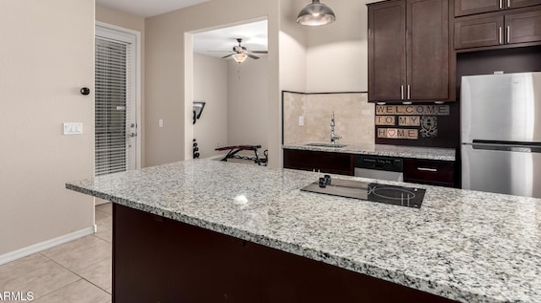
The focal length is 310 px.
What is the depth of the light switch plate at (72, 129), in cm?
305.4
